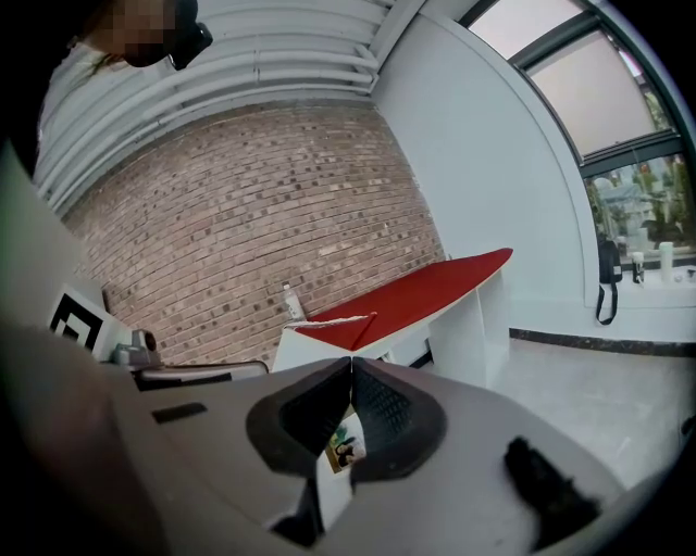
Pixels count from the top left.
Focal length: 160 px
### Depth estimate for the spot at pixel <363, 209>, please. [cm] Leave out the unit.
112.6

### Tell me the distance between the camera and the spot at pixel <340, 267>. [cm] Leave out the unit.
104.6

### Can you tell how far the spot at pixel <253, 175> is from the camera, in cm? Leave out the unit.
88.1

